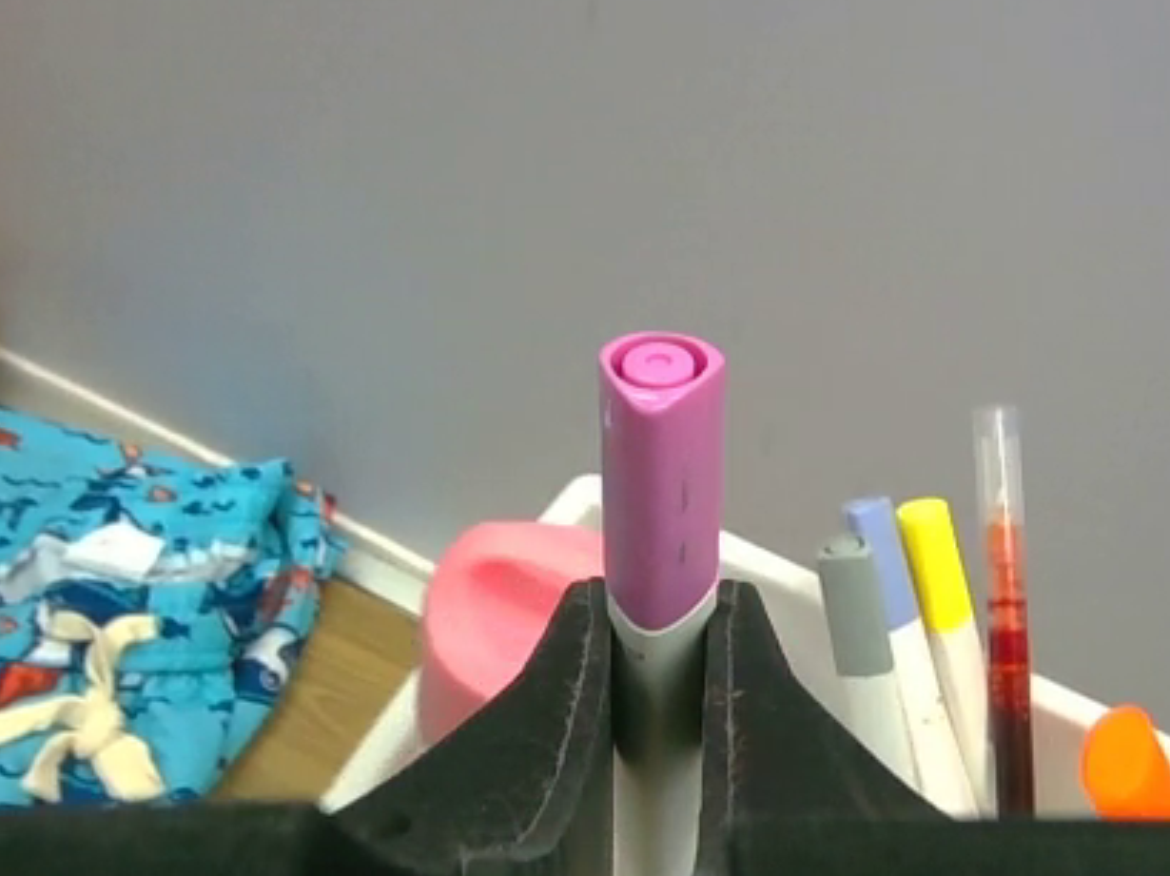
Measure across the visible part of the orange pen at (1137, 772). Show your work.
Real size ~ 2.0 cm
Endpoints: (1091, 797), (1167, 757)
Apparent size = sqrt((1167 - 1091)**2 + (797 - 757)**2) = 86 px
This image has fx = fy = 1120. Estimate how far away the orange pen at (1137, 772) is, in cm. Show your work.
Depth = focal length * real size / apparent size = 1120 * 2.0 / 86 = 26.0 cm
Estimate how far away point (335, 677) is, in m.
0.55
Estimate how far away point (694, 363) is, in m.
0.10
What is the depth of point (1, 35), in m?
0.54
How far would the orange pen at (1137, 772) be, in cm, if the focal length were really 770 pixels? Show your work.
Depth = focal length * real size / apparent size = 770 * 2.0 / 86 = 17.9 cm
